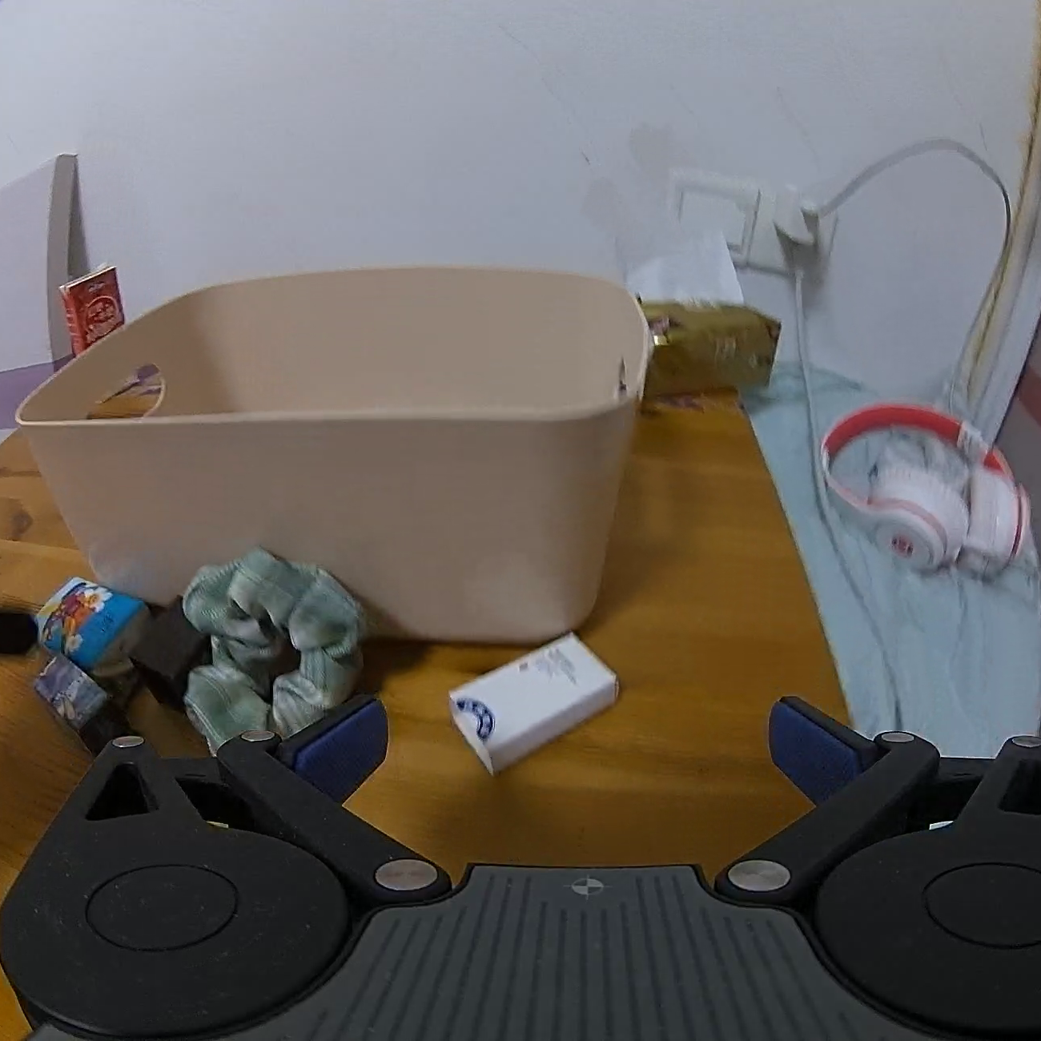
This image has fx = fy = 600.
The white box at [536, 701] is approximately 3.5 centimeters in width.
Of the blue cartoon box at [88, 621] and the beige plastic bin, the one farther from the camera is the blue cartoon box.
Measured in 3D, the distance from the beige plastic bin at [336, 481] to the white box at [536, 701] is 10.7 centimeters.
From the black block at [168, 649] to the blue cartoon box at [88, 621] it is 7.0 centimeters.
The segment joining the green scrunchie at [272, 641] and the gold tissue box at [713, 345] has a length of 37.9 centimeters.
